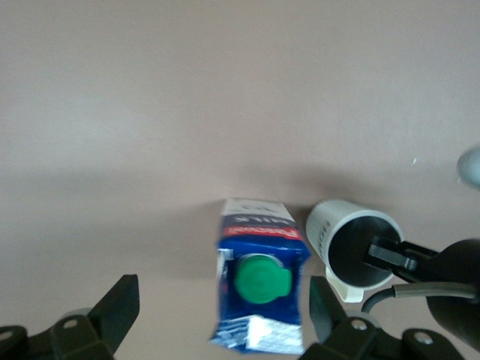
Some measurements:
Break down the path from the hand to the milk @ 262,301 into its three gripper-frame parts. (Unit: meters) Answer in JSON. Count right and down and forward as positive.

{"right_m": 0.023, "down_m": 0.018, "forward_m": 0.025}

